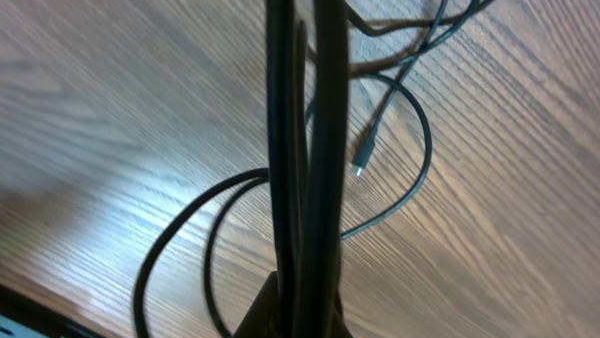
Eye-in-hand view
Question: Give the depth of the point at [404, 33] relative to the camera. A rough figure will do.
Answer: 24 cm

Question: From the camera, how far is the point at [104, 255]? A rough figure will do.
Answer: 30 cm

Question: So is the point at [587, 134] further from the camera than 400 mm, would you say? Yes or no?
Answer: No

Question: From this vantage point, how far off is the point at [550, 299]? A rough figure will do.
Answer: 36 cm

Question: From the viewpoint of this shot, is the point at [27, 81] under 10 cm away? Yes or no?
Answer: No

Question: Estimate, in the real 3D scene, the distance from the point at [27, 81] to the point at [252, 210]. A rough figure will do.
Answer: 20 cm

